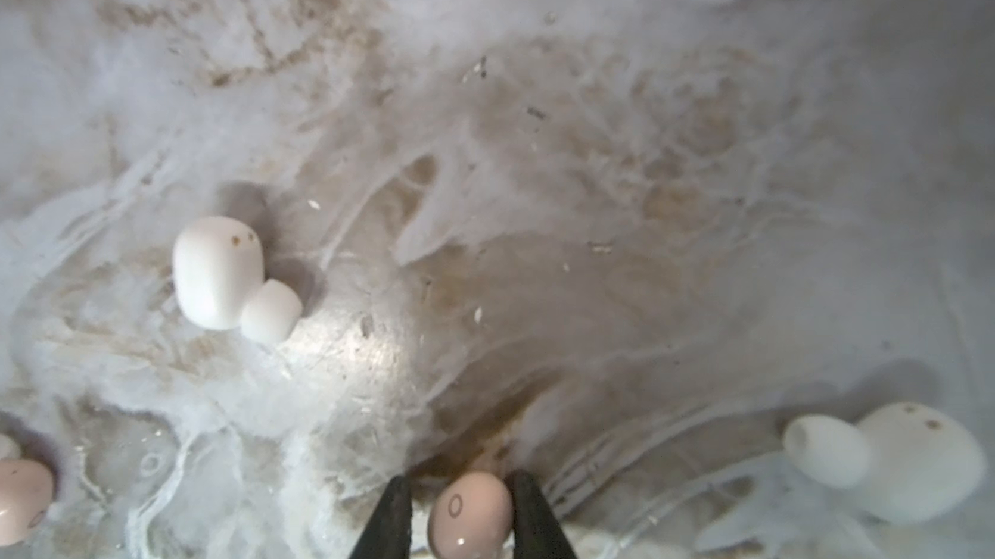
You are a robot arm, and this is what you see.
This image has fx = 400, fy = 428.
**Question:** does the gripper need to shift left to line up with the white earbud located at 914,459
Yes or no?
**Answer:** No.

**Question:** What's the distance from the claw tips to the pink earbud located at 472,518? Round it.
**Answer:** 0.01m.

